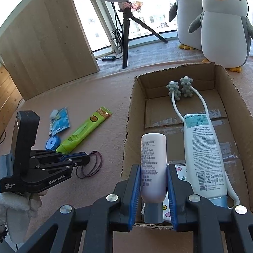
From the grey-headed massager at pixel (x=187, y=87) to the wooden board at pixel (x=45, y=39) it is 55.4 centimeters.
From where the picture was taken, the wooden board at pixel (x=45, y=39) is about 47.0 centimeters away.
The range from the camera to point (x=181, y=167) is 18.2 centimeters.
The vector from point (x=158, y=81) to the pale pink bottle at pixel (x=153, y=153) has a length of 21.3 centimeters.
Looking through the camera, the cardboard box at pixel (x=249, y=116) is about 15.2 centimeters away.
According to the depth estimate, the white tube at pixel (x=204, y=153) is 15.9 centimeters from the camera.
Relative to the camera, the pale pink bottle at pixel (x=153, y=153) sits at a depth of 11.3 centimeters.
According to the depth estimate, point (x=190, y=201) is 6.9 centimeters from the camera.
